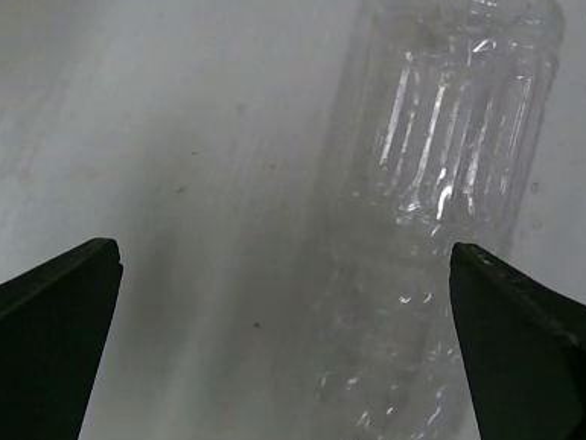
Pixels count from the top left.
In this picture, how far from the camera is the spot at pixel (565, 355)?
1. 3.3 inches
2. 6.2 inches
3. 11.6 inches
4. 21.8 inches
1.
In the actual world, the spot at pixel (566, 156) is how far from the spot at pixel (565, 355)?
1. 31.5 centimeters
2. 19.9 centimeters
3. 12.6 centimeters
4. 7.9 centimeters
2.
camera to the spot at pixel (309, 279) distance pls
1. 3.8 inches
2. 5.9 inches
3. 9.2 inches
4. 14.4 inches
3.
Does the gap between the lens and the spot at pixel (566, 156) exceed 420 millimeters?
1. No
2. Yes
1.
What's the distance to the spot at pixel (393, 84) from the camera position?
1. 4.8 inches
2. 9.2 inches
2.
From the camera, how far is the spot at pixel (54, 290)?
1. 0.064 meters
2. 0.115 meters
2.
